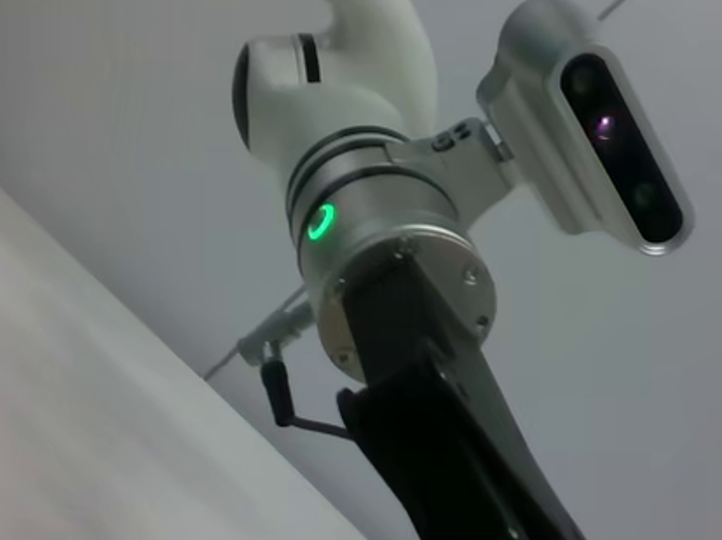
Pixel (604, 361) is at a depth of 32.7 inches.
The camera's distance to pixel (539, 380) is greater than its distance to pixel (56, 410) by 8.6 inches.
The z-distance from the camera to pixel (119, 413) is 26.5 inches.
